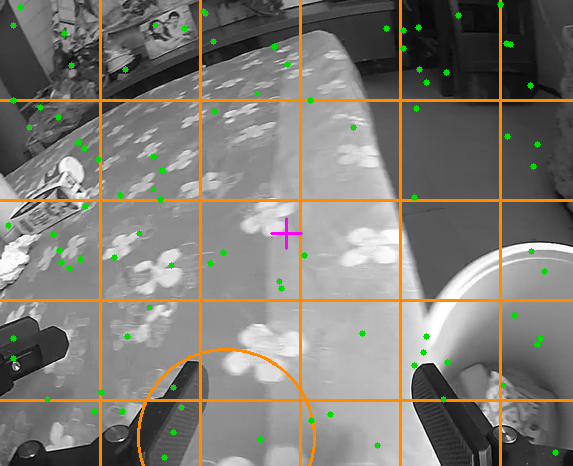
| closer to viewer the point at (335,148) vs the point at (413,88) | the point at (335,148) |
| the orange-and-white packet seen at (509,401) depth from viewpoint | 0.292 meters |
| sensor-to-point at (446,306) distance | 0.248 meters |
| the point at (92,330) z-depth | 0.223 meters |
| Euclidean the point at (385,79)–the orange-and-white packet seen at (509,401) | 1.461 meters |
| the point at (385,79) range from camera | 1.411 meters |
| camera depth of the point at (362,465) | 0.119 meters |
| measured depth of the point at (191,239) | 0.259 meters |
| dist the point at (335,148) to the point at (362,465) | 0.244 meters |
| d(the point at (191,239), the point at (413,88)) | 1.360 meters |
